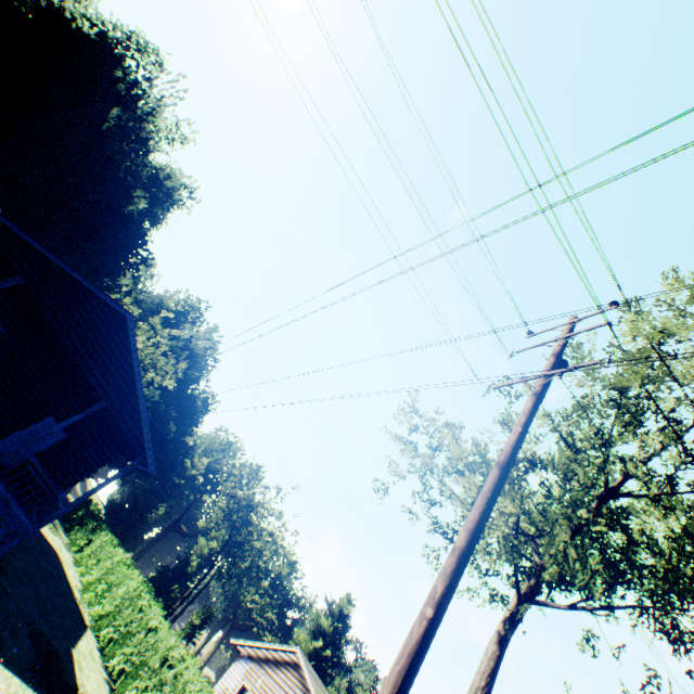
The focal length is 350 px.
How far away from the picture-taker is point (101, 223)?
42.2m

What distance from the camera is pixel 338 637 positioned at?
195 ft

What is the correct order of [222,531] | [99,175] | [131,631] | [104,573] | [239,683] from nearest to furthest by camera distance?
[131,631]
[104,573]
[239,683]
[99,175]
[222,531]

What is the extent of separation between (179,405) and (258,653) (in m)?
46.1

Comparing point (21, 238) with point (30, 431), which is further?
point (30, 431)

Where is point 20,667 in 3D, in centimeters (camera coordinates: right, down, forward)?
(-709, 695, 753)

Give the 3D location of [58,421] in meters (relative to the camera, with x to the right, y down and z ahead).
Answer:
(-12.93, 3.32, 15.53)

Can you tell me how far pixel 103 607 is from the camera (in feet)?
57.7

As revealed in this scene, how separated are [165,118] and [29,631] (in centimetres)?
7018

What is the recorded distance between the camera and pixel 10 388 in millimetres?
14742

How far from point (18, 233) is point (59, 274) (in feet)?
5.27

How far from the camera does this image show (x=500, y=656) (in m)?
10.6

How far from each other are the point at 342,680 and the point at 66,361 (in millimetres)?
99320

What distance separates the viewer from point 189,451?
62.9 meters

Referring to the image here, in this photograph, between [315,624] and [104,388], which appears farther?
[315,624]

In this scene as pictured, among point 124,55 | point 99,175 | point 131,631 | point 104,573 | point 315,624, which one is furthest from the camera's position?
point 315,624

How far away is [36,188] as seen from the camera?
37438 millimetres

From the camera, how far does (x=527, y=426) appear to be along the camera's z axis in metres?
5.69

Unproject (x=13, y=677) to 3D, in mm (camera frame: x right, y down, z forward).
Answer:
(-6749, 6683, 7023)

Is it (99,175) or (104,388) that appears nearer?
(104,388)

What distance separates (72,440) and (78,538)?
64.4 feet

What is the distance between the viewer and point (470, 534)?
4211 millimetres

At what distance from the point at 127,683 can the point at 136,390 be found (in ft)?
32.8
